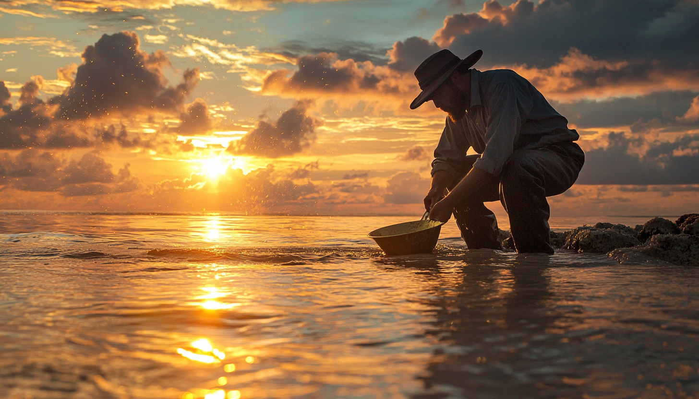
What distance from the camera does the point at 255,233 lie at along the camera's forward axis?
29.6ft

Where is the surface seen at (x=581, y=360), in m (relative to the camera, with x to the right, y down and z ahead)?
(0.59, 0.41, 1.21)

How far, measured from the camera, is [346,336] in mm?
1453

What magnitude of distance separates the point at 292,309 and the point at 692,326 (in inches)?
54.2

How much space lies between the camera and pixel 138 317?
172cm

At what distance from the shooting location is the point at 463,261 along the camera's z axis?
362cm

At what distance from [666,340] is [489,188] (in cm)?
295

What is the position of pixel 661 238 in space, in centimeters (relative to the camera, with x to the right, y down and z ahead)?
(235, 29, 357)

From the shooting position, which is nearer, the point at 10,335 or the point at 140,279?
the point at 10,335

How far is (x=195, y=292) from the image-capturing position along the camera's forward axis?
2246 millimetres

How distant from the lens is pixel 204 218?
21.5m

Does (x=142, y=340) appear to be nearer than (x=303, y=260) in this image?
Yes

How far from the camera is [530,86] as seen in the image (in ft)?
12.7

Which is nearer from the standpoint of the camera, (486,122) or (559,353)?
(559,353)

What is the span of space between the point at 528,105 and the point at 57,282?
342 cm

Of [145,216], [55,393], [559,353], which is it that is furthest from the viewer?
[145,216]

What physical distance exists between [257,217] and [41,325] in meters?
25.7

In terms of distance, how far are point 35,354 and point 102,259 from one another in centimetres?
276

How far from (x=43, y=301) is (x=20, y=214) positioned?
2843 centimetres

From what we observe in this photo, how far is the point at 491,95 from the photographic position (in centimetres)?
365

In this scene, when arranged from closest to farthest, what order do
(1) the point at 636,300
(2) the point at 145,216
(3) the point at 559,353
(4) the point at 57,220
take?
(3) the point at 559,353 → (1) the point at 636,300 → (4) the point at 57,220 → (2) the point at 145,216

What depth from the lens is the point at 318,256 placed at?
13.5 feet

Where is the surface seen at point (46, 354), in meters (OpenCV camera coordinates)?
(-0.82, 0.42, 1.28)
